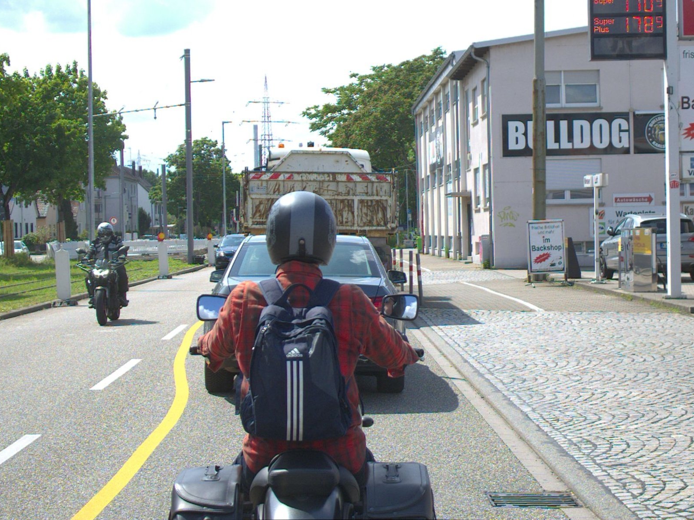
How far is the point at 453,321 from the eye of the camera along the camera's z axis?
2346 cm

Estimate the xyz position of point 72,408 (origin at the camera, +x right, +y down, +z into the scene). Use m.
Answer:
(-2.34, 1.26, 12.68)

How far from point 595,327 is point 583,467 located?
39.0 feet

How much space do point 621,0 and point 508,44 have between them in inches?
948

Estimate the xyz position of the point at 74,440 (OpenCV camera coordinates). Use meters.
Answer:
(-1.99, 1.31, 10.88)

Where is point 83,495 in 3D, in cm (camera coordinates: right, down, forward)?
(-153, 136, 865)

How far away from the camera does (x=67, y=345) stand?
64.1 ft

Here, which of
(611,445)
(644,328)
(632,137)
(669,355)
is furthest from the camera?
(632,137)

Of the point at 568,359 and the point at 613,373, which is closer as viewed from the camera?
the point at 613,373

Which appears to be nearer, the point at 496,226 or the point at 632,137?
the point at 632,137

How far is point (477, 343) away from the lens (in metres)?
19.1

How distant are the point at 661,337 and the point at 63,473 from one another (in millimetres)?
11162

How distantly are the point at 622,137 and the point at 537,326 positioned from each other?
2886 centimetres

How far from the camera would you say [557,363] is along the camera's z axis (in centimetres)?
1621

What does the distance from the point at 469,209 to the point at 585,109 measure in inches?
572

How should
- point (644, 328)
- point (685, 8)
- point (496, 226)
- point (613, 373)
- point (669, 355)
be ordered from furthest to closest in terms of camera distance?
point (496, 226)
point (685, 8)
point (644, 328)
point (669, 355)
point (613, 373)

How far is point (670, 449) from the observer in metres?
10.1

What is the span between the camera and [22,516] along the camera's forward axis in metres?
8.05

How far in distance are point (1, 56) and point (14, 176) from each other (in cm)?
1588

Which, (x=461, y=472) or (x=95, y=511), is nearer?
(x=95, y=511)

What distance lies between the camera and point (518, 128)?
1950 inches

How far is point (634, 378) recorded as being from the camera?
47.3ft

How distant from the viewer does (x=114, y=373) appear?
15.7 m
